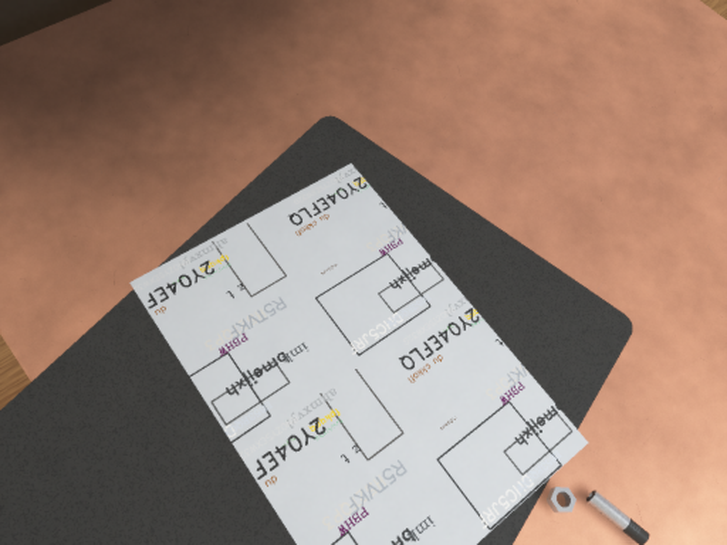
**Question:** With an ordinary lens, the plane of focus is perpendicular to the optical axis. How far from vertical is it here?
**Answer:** 63°

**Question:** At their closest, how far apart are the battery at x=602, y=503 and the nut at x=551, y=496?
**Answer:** 1.0 cm

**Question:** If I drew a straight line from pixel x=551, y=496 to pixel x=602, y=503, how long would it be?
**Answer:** 3.5 cm

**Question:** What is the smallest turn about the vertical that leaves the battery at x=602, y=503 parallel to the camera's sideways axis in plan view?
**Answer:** 40°

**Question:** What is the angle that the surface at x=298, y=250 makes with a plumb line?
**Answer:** 90°

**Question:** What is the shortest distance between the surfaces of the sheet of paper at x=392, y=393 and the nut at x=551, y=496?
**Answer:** 0.6 cm

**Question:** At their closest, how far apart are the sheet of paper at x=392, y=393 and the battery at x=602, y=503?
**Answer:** 2.4 cm

